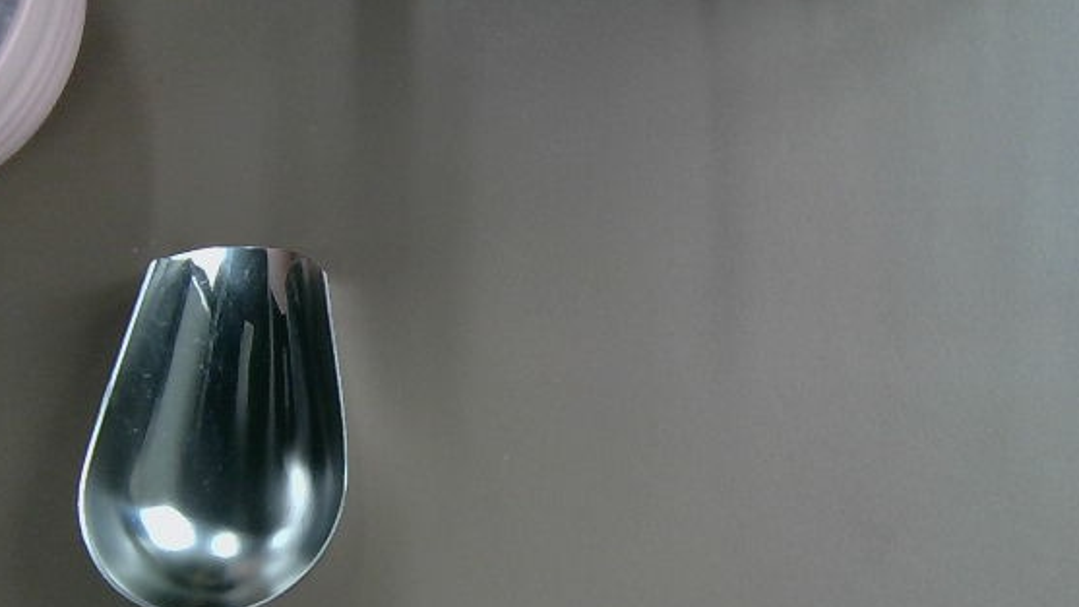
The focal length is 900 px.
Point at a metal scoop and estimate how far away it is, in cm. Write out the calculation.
Position in the image: (214, 468)
Edges: (78, 505), (304, 571)
Size in the image = sqrt((304 - 78)^2 + (571 - 505)^2) = 235 px
Physical size: about 8.8 cm
Distance from the camera = focal length * physical size / size in the image = 900 * 8.8 / 235 = 33.7 cm
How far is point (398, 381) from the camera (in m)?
0.381
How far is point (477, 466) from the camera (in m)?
0.381
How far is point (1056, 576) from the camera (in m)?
0.393
